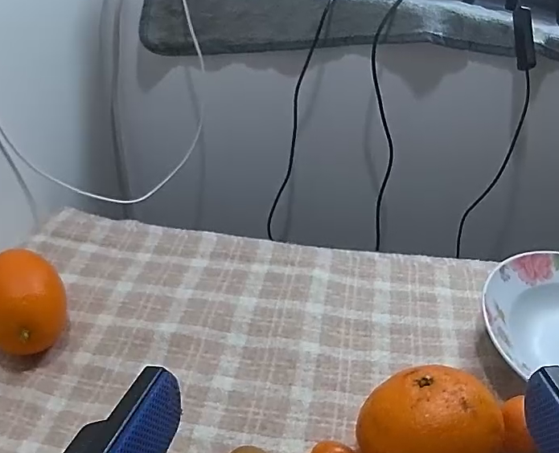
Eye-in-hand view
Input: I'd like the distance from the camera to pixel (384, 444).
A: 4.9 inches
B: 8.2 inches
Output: B: 8.2 inches
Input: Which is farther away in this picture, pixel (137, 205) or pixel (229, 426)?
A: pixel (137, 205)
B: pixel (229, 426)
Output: A: pixel (137, 205)
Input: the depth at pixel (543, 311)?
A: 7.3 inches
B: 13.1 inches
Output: B: 13.1 inches
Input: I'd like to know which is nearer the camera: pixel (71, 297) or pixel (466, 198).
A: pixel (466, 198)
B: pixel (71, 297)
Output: B: pixel (71, 297)
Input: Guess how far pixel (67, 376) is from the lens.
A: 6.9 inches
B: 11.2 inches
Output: B: 11.2 inches
